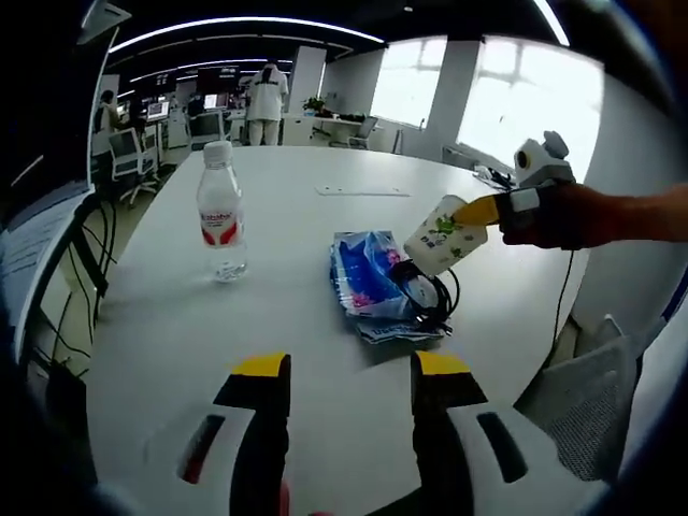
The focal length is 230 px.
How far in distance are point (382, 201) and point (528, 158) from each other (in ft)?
1.358

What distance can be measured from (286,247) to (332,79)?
22.248 ft

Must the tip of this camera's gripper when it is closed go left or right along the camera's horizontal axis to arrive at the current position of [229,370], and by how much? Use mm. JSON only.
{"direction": "left", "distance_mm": 120}

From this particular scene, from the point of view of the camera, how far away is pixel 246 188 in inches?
20.21

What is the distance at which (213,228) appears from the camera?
21.5 centimetres

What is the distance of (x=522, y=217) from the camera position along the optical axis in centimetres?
18.8

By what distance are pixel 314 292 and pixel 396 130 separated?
3976mm

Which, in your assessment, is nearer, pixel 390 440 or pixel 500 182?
pixel 390 440

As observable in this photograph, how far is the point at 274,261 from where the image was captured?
12.77 inches

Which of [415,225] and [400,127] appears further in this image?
[400,127]

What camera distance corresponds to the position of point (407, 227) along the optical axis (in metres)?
0.489

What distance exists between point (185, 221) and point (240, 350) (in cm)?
31.2

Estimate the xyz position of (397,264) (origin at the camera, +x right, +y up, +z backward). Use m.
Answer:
(0.068, -0.012, -0.326)

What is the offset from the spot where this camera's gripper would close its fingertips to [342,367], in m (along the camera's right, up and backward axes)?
(-0.006, -0.064, -0.091)

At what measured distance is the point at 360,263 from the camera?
12.30 inches

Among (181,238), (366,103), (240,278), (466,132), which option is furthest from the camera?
(366,103)

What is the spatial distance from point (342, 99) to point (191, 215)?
592.2cm

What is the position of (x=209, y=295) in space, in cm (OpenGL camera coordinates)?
(-18.3, -5.0, -24.8)

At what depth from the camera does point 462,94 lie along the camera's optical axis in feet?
7.196

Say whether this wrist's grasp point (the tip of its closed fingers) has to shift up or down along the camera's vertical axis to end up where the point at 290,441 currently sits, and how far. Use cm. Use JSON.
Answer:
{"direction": "down", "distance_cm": 11.1}

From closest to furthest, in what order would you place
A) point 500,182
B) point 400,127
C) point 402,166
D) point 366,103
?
point 402,166 → point 500,182 → point 400,127 → point 366,103

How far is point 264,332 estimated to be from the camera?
0.230m

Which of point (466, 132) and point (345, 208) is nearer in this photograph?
point (345, 208)

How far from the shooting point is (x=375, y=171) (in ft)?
2.677

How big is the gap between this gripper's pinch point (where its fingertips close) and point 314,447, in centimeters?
12.1

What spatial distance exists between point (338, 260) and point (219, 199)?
175 mm

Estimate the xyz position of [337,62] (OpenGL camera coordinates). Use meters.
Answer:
(-0.392, 5.478, -4.671)
